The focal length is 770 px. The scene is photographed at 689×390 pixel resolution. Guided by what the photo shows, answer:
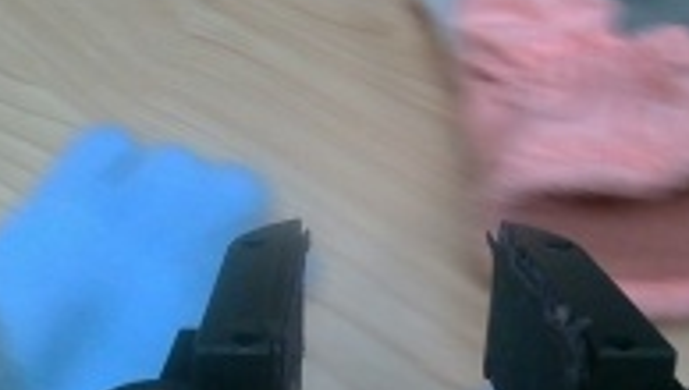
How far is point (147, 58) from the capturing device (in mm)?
246

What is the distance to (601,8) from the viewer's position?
214 millimetres

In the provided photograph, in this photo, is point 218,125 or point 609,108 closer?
point 609,108

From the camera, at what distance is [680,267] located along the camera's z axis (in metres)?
0.188

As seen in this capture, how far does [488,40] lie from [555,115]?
0.142 feet

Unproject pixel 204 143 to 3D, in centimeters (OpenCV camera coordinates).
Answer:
(-4.1, -1.5, 22.5)

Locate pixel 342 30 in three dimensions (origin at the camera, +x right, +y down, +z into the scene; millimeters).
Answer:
(-1, -54, 261)

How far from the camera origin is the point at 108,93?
0.769ft

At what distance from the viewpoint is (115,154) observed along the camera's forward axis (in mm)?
209

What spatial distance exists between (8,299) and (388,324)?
3.53 inches

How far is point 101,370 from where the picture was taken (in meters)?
0.165

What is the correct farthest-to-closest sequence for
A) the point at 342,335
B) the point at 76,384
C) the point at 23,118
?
the point at 23,118
the point at 342,335
the point at 76,384

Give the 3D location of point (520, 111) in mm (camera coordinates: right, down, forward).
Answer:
(42, -20, 189)

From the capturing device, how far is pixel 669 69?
0.184 m

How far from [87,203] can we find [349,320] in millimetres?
73

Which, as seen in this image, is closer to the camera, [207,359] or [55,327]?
[207,359]

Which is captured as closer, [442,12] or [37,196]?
[37,196]

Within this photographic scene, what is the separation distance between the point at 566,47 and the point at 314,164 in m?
0.074

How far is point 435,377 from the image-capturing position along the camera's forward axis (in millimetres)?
182

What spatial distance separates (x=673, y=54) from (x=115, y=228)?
14.5cm

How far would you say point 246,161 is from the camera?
8.71 inches

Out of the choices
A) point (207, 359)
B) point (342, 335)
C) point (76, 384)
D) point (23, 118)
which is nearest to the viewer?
point (207, 359)

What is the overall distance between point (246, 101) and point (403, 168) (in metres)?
0.052
